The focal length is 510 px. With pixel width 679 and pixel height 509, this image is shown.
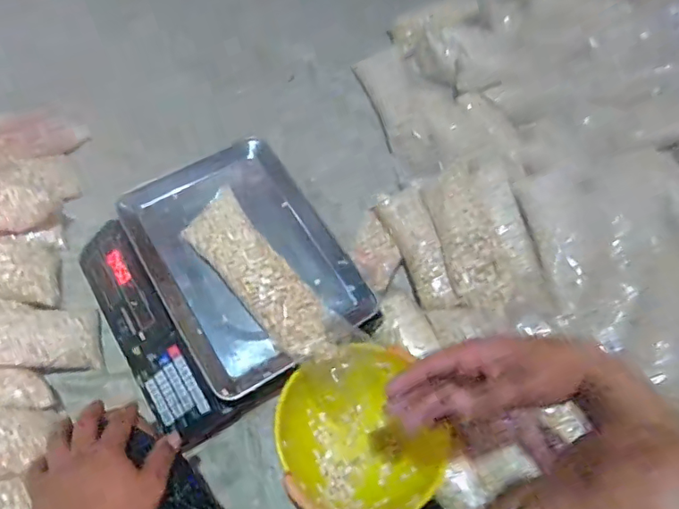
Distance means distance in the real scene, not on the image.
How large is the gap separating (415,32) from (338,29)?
0.732 ft

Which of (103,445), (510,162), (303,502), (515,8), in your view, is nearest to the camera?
(103,445)

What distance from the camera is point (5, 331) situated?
613 millimetres

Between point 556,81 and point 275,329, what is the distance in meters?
0.745

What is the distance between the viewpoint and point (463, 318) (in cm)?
71.7

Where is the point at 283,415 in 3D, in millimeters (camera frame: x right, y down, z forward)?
(-69, 196, 617)

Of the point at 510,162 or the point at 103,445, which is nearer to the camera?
the point at 103,445

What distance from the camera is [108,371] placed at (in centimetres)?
68.9

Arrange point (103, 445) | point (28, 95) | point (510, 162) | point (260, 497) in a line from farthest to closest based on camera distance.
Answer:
point (28, 95) → point (510, 162) → point (260, 497) → point (103, 445)

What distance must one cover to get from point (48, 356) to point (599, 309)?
738 millimetres

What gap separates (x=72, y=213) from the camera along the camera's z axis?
78.2 centimetres

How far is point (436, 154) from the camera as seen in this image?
871 millimetres

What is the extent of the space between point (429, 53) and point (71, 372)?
2.715 ft

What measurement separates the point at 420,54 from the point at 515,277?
0.522 meters

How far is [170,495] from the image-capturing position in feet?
1.562

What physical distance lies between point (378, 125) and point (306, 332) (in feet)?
1.597

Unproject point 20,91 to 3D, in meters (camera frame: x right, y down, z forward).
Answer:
(-0.767, -0.393, 1.178)

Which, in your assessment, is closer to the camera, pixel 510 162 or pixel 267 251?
pixel 267 251

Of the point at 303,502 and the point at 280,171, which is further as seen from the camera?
the point at 280,171

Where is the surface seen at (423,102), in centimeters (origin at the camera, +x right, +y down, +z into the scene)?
(14.5, -26.7, 90.8)

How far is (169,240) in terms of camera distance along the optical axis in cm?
67.2

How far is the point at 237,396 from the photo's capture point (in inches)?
23.72

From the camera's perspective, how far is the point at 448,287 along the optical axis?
29.25 inches
